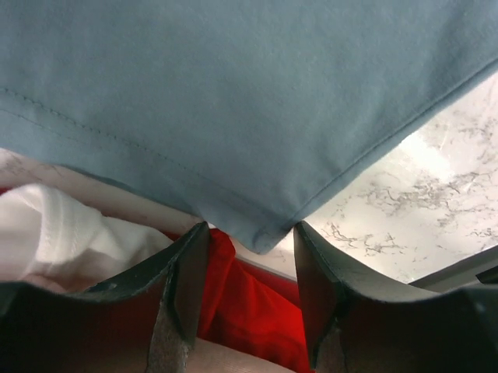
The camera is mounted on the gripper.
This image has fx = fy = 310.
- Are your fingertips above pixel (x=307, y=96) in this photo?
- No.
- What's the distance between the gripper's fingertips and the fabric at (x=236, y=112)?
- Around 63 millimetres to the fabric at (x=236, y=112).
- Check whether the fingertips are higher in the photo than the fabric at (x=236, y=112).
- No.
